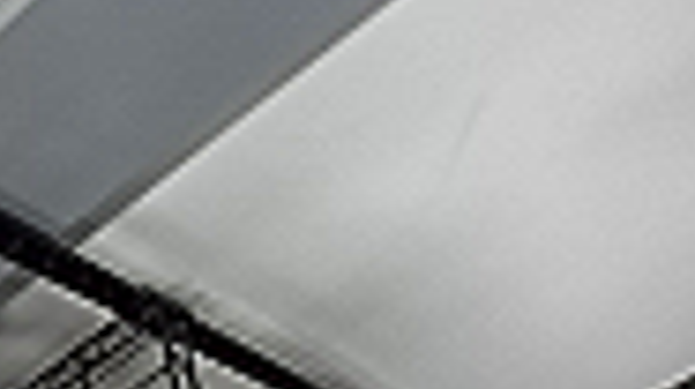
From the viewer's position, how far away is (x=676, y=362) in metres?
1.135

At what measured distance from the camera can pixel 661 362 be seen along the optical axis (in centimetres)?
111.2

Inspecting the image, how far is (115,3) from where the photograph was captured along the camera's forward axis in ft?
1.119

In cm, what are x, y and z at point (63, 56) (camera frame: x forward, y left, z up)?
(34.6, 15.0, 7.3)

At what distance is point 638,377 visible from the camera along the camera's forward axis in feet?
3.674

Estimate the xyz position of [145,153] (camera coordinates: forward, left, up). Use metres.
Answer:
(0.404, 0.125, 0.025)

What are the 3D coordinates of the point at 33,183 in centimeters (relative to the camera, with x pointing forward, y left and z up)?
(38.6, 18.9, 0.7)

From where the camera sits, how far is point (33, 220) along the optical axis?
1.319 feet

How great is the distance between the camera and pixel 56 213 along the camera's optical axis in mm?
405

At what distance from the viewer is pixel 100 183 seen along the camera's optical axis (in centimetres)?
40.4

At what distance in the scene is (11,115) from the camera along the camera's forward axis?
355 mm

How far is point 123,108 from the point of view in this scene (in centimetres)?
37.9
